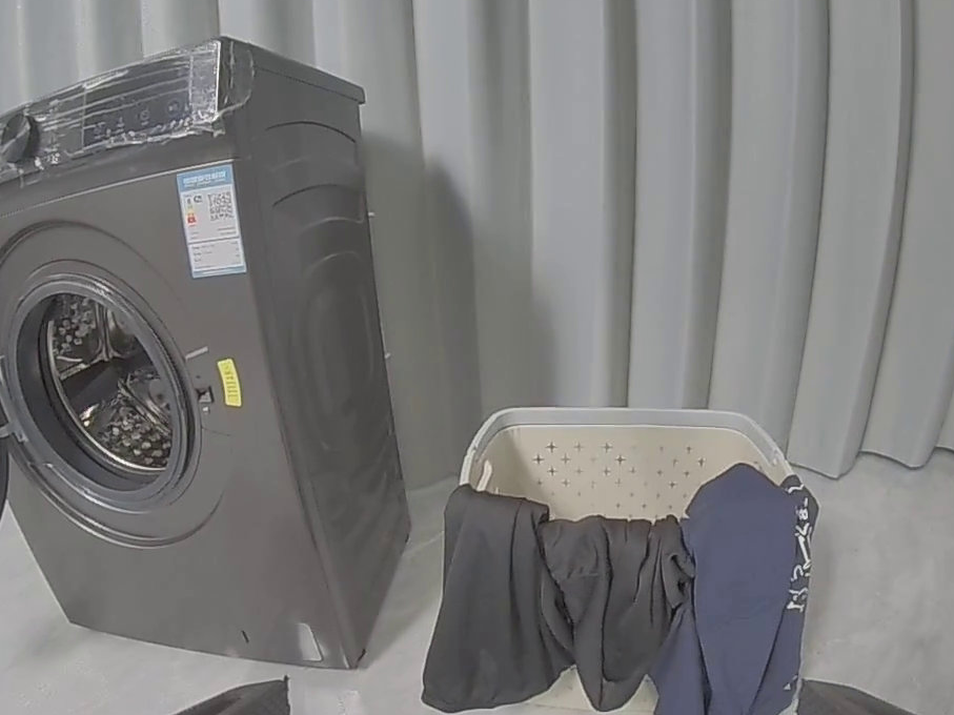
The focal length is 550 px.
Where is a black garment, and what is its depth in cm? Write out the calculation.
Position in the image: (541, 595)
Endpoints: (442, 597), (669, 627)
Size in the image = sqrt((669 - 442)^2 + (627 - 597)^2) = 229 px
Real size ≈ 23.8 cm
Distance from the camera = focal length * real size / size in the image = 550 * 23.8 / 229 = 57.2 cm
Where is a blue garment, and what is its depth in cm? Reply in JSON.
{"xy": [730, 662], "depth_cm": 54.8}
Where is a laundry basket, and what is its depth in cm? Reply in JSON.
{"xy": [575, 461], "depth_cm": 80.3}
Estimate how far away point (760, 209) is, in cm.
98.2
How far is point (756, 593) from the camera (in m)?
0.522
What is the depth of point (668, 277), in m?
1.023
